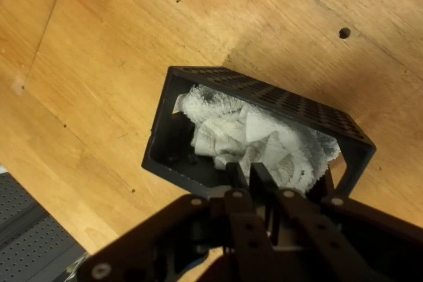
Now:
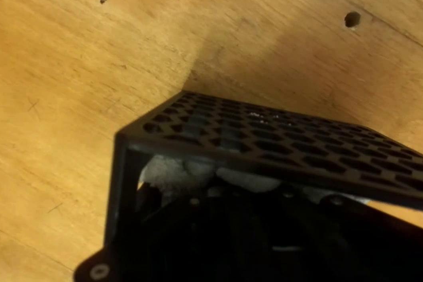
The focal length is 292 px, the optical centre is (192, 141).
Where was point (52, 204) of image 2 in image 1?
[121, 133]
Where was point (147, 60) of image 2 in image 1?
[199, 44]
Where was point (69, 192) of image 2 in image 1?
[133, 127]
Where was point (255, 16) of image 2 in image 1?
[276, 22]
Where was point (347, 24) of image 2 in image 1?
[341, 36]
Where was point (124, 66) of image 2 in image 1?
[183, 46]
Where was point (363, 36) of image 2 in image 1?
[351, 46]
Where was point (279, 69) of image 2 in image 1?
[288, 61]
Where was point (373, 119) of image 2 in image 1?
[351, 109]
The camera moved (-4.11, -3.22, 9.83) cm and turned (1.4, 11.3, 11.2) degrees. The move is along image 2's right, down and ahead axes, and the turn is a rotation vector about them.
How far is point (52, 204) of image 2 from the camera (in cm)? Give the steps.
In image 1: (121, 133)
Lens distortion: small
Without the rotation = (121, 133) rotated by (-1.4, -11.3, -11.2) degrees = (57, 161)
Shift in y = 161 − 204 = -43 px
Pixels from centre = 161 − 141 = 20 px
Depth = (focal length × move down − pixels from centre × move ahead) / shift = (292 × (-3.22) − 20 × 9.83) / (-43) = (-940.24 − 196.6) / (-43) = -1136.84 / (-43) = 26.4 cm
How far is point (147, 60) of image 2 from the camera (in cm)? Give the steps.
In image 1: (199, 44)
Lens distortion: small
Without the rotation = (199, 44) rotated by (-1.4, -11.3, -11.2) degrees = (123, 56)
Shift in x = 123 − 147 = -24 px
Pixels from centre = 123 − 192 = -69 px
Depth = (focal length × move right − pixels from centre × move ahead) / shift = (292 × (-4.11) − (-69) × 9.83) / (-24) = (-1200.12 − (-678.27)) / (-24) = -521.85 / (-24) = 21.7 cm
